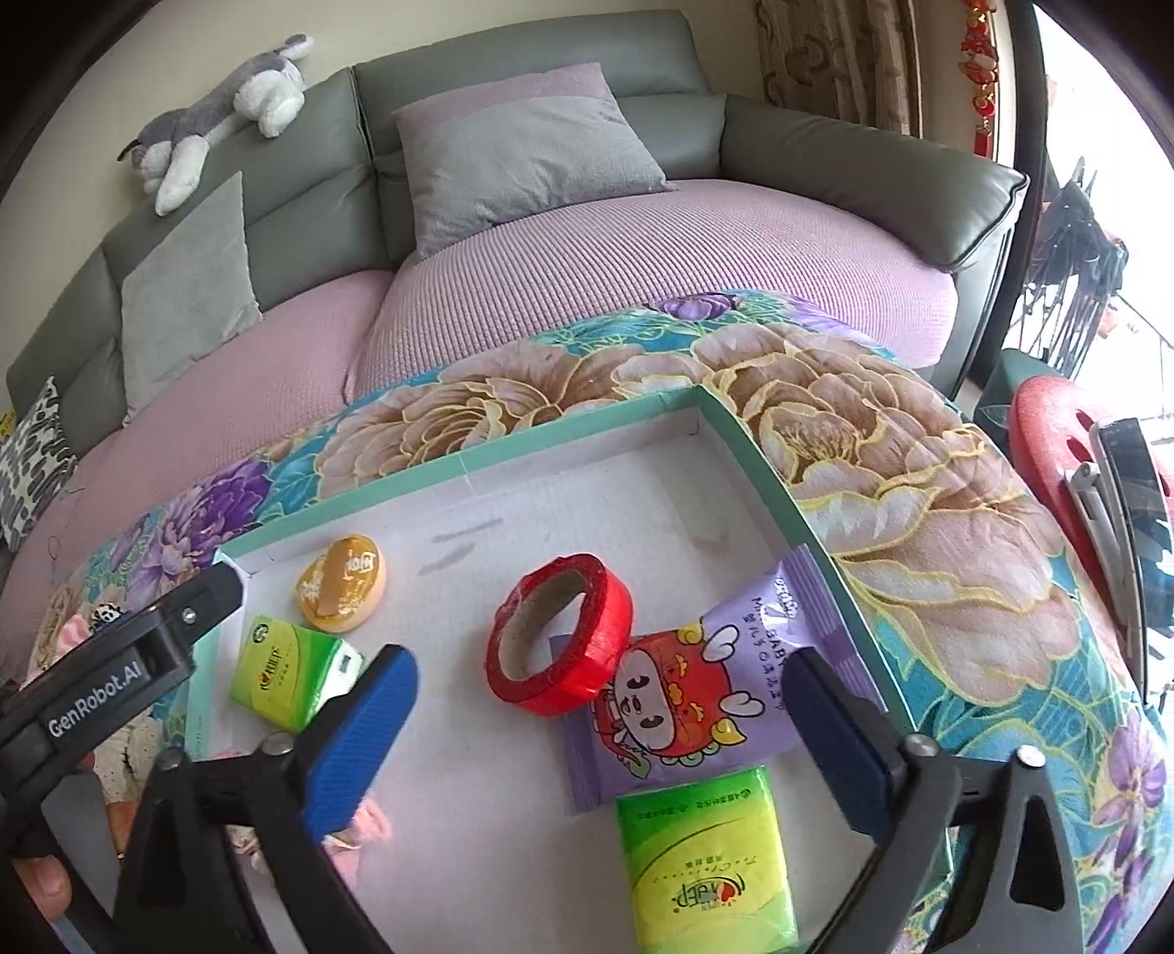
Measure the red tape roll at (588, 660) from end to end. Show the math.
Real size ~ 5.6 cm
Edges: (525, 709), (593, 556)
Size in the image = sqrt((593 - 525)**2 + (709 - 556)**2) = 167 px
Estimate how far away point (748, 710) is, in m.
0.122
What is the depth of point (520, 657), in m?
0.158
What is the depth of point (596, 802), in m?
0.133
